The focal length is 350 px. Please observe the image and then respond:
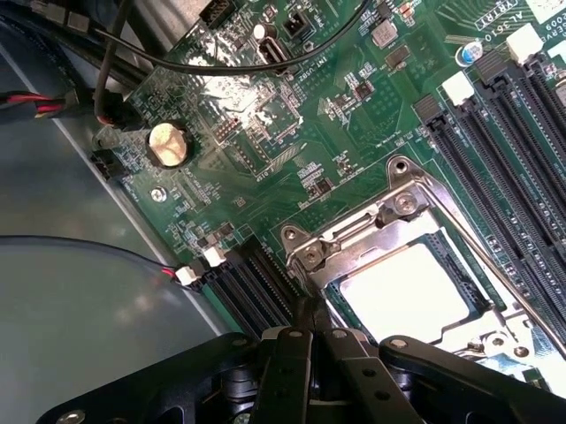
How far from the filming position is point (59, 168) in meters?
0.161

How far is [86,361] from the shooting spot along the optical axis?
0.421 ft

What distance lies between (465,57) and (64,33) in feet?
0.580

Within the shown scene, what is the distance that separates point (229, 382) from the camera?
0.100m

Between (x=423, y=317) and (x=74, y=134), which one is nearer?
(x=423, y=317)

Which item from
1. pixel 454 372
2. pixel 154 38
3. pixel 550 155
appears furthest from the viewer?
pixel 154 38

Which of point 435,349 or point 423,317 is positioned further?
point 423,317

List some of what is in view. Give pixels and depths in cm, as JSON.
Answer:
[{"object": "green motherboard", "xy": [265, 123], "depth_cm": 15.0}, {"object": "cpu", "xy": [402, 291], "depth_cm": 14.7}]

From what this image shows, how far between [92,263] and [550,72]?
7.43 inches

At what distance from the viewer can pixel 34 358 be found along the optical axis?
4.56 inches

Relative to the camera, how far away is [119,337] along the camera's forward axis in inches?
5.63

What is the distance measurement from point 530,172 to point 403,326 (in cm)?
7.9

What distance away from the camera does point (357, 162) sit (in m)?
0.143

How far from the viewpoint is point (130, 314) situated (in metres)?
0.153

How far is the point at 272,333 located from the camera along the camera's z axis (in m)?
0.122

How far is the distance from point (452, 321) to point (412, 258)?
0.033m

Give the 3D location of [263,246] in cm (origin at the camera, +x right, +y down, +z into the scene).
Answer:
(-0.9, 1.5, 16.9)

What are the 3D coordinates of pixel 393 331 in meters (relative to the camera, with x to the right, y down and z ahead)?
(0.049, 0.051, 0.154)
